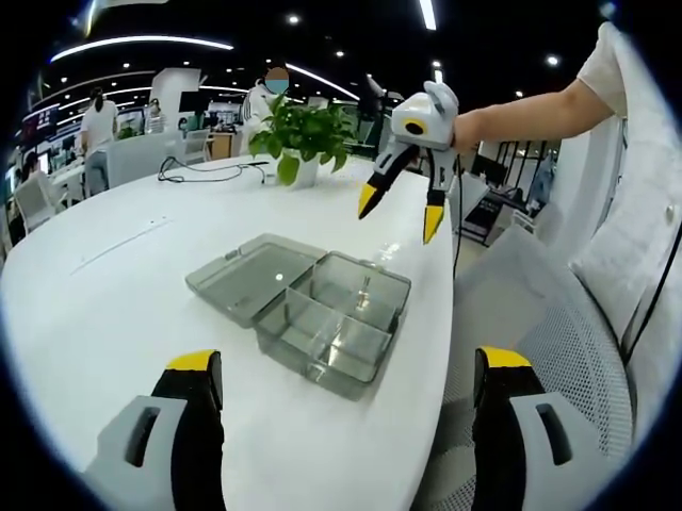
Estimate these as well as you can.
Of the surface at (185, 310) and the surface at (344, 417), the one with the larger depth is the surface at (185, 310).
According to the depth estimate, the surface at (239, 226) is 41.7 cm from the camera.
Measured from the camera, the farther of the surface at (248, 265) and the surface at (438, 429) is the surface at (248, 265).
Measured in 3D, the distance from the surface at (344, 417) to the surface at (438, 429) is 10.1 cm.
